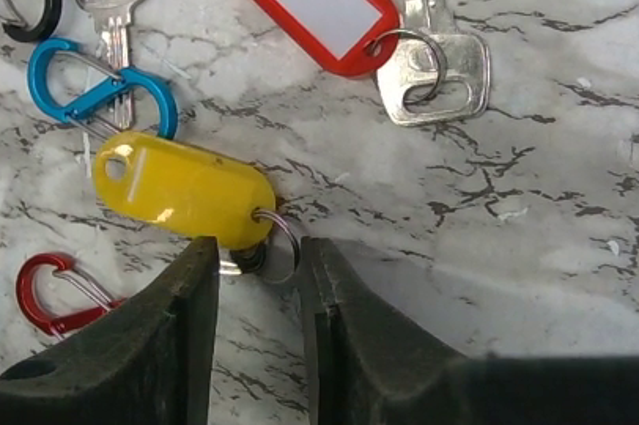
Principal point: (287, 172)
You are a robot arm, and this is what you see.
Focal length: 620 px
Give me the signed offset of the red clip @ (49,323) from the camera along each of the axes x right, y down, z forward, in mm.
(-68, 43, 177)
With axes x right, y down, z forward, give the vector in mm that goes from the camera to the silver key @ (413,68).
(28, -24, 140)
